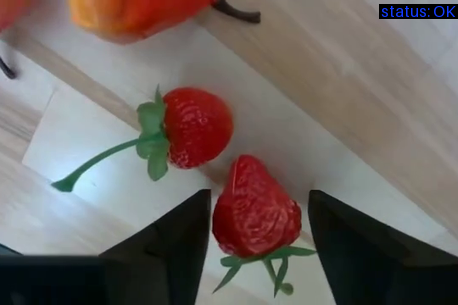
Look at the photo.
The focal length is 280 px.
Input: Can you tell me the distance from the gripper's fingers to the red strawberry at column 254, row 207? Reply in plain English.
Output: Distance from the fingertips to the red strawberry at column 254, row 207: 2.1 cm.
